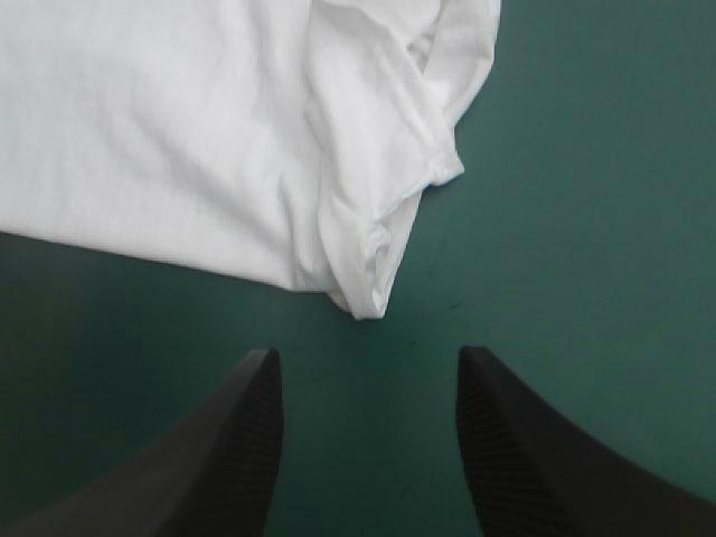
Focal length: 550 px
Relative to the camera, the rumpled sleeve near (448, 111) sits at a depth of 30.2 cm.
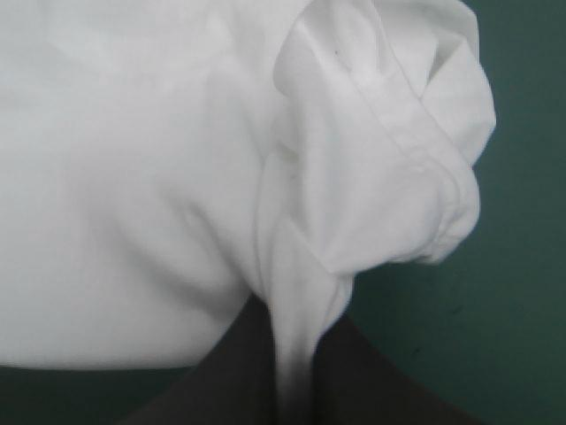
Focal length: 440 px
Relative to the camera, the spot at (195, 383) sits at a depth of 7.1 cm.
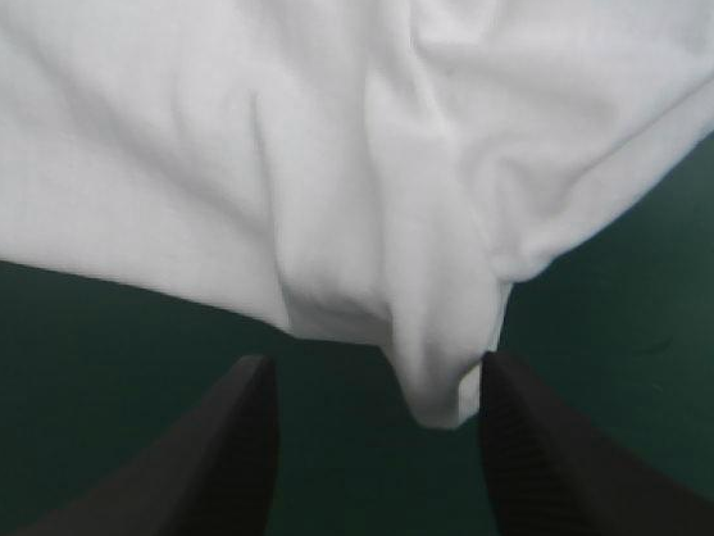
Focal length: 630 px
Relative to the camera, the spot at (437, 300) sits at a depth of 14.9 cm.
